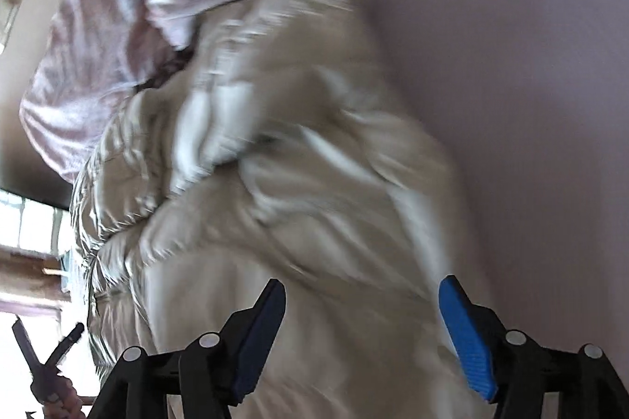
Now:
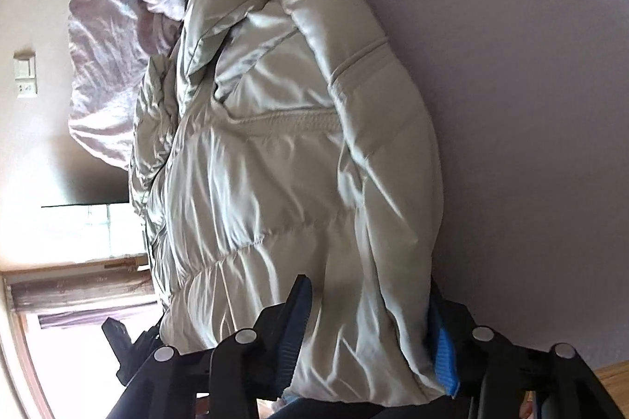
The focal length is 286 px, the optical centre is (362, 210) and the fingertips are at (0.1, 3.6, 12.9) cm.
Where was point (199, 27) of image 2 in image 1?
[253, 121]
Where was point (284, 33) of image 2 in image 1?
[374, 197]
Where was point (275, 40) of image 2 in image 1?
[360, 199]
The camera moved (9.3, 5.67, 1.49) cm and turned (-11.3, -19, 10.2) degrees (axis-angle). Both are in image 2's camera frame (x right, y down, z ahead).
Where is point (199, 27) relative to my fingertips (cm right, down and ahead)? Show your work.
Same point in image 1: (253, 121)
Lens distortion: too large to triangulate
Depth ≈ 15.4 cm
Right of the camera ≈ -12.1 cm
Down from the camera ≈ -13.7 cm
From the fingertips = (right, down, depth) − fingertips = (-12.1, -13.7, 15.4) − (0.1, 3.6, 12.9) = (-12.2, -17.3, 2.5) cm
Between the fingers? no
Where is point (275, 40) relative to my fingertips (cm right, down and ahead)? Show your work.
Same point in image 1: (360, 199)
Lens distortion: too large to triangulate
Depth ≈ 11.9 cm
Right of the camera ≈ -4.3 cm
Down from the camera ≈ -8.5 cm
From the fingertips = (right, down, depth) − fingertips = (-4.3, -8.5, 11.9) − (0.1, 3.6, 12.9) = (-4.4, -12.1, -1.0) cm
Between the fingers? no
